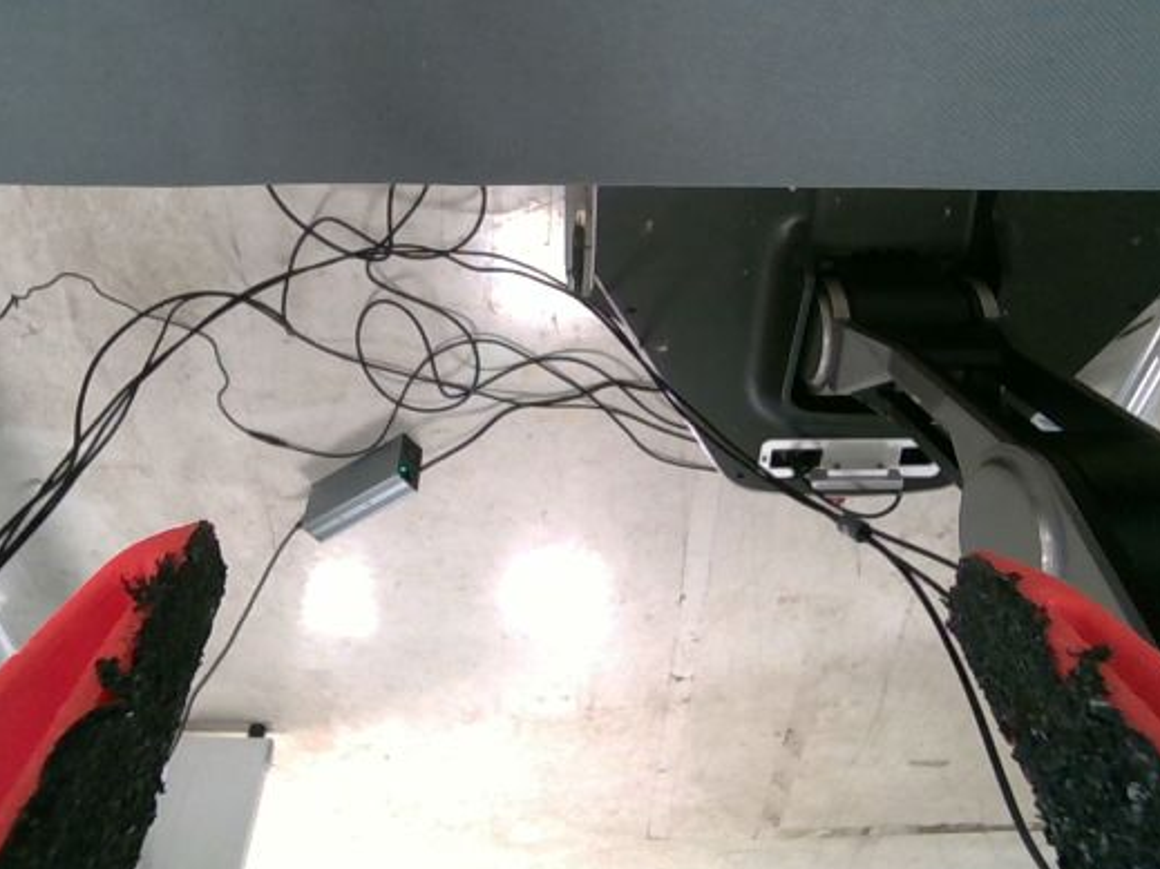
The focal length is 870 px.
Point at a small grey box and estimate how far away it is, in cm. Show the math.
Position in the image: (376, 476)
Opposite edges: (303, 521), (421, 454)
Apparent size = √((421 − 303)² + (521 − 454)²) = 136 px
Actual size ≈ 22.1 cm
Depth = focal length × actual size ÷ apparent size = 870 × 22.1 ÷ 136 = 141.4 cm
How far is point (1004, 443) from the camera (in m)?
0.560
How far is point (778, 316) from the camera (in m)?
0.920
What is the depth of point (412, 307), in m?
1.288
